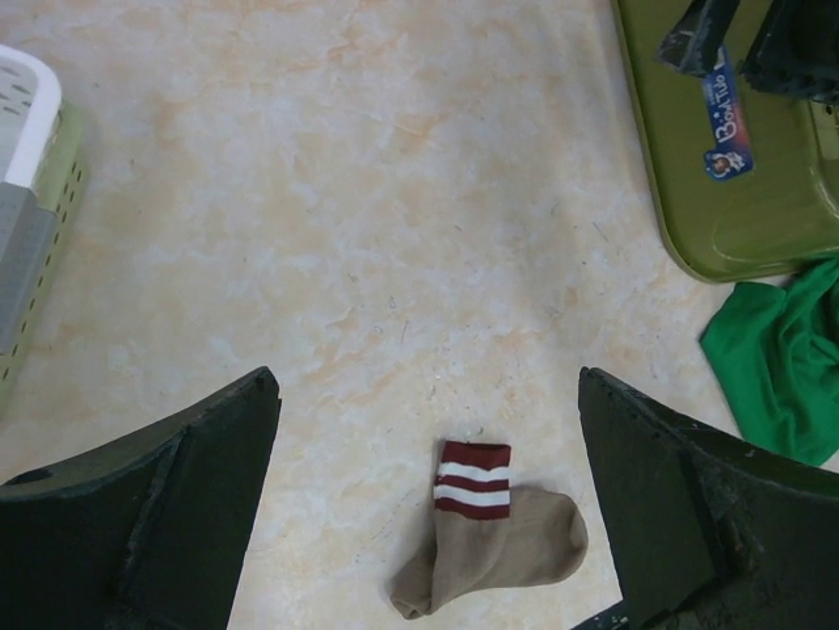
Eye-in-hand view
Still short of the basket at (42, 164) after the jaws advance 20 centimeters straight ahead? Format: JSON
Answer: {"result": false}
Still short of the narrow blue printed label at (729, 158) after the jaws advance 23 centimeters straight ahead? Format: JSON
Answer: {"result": true}
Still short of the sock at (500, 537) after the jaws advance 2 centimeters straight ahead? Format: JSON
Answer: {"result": true}
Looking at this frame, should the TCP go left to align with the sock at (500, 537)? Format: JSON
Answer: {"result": false}
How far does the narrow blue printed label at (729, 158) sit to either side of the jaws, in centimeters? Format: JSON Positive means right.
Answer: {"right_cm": 26.8}
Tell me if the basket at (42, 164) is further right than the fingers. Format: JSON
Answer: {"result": false}
